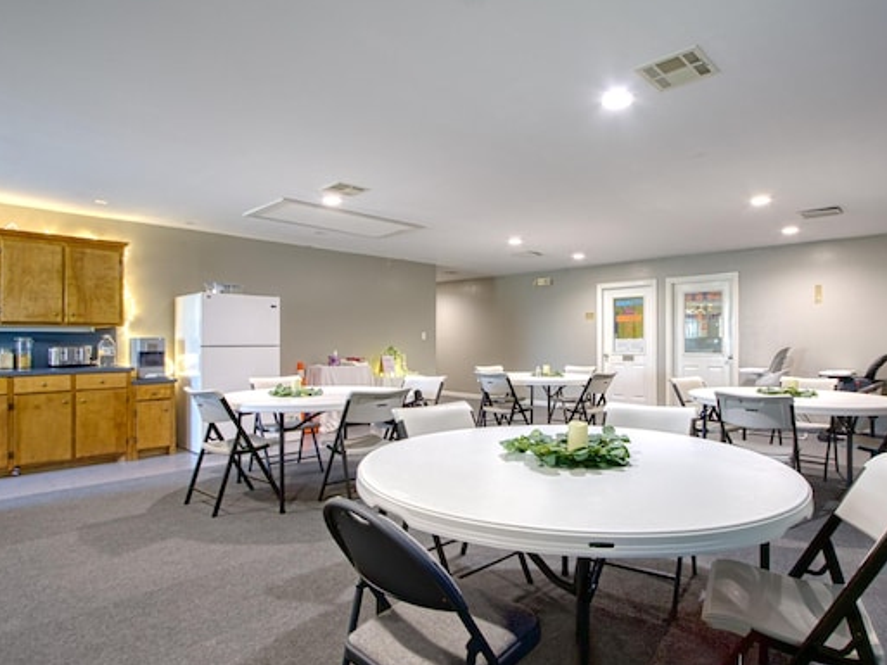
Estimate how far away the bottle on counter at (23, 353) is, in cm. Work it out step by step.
Opposite edges: (24, 336), (22, 371)
Real size ≈ 32.0 cm
Apparent size = √((24 - 22)² + (371 - 336)²) = 35 px
Focal length ≈ 510 px
Depth = focal length × real size / apparent size = 510 × 32.0 / 35 = 466.3 cm
